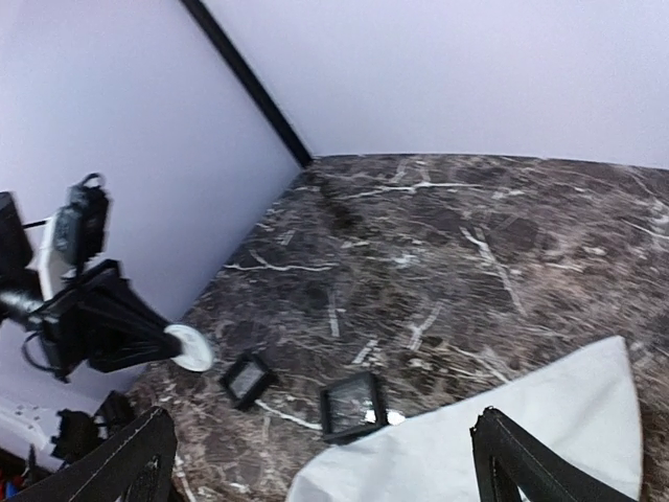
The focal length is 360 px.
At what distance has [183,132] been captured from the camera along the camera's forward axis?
0.689 m

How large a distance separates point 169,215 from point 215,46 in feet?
1.300

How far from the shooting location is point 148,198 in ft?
2.171

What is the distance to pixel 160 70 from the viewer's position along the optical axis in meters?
0.626

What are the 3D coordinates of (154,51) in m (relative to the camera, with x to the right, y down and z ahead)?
(-0.355, -0.415, 0.607)

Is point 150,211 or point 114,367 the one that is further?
point 150,211

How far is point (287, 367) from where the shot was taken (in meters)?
0.472

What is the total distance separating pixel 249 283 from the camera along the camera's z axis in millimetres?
649

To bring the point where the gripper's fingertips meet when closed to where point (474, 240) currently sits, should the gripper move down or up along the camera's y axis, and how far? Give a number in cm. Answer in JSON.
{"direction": "up", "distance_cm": 6.8}

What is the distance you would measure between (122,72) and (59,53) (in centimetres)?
14.3

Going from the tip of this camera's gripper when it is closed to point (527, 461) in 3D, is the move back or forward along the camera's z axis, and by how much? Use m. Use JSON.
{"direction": "back", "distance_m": 0.030}

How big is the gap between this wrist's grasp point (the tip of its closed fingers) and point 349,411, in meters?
0.316

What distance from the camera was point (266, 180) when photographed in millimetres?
845

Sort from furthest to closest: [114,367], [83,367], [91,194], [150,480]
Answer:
[83,367], [114,367], [91,194], [150,480]

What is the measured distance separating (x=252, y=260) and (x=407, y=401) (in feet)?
1.425

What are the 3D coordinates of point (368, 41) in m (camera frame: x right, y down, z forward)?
(0.072, -0.348, 0.521)

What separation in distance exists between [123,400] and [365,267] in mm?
554

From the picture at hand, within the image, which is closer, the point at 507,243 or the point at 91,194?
the point at 91,194

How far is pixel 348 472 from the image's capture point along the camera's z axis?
289mm

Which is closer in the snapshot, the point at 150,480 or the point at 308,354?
the point at 150,480

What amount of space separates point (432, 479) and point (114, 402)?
0.647 m

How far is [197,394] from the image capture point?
0.521m

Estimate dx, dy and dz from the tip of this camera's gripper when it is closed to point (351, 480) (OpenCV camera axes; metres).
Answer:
(0.024, 0.155, 0.186)

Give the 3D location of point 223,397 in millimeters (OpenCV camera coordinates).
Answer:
(-152, 217, 489)

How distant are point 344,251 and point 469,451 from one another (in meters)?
0.364

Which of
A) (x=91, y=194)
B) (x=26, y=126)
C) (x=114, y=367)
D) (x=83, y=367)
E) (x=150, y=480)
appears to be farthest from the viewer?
(x=83, y=367)

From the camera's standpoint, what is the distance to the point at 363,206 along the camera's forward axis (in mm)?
627
